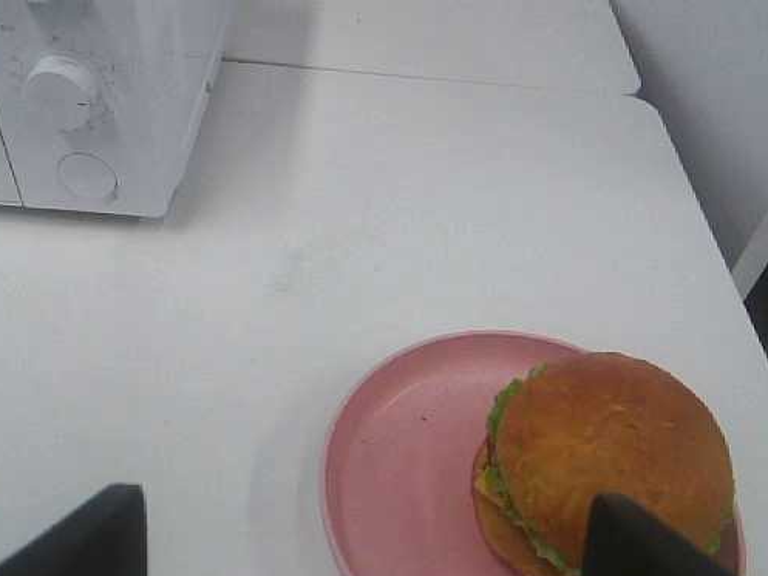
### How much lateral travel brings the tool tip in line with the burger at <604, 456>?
Right: 9.6 centimeters

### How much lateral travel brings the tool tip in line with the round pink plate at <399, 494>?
Right: 1.8 centimeters

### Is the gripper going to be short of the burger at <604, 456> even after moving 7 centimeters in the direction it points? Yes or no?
Yes

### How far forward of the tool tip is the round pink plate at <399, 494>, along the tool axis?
Approximately 23.7 centimeters

